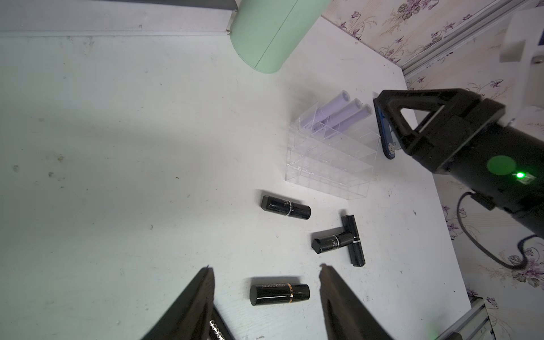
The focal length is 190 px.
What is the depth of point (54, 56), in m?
0.19
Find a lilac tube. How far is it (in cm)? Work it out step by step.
Location: (340, 101)
Edges: (303, 127), (348, 94)
Apparent size = √((348 − 303)² + (127 − 94)²) = 56 px
True size ≈ 7.7 cm
Depth = focal length × true size / apparent size = 190 × 7.7 / 56 = 26.1 cm
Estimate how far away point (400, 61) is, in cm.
72.1
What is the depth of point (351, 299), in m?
0.07
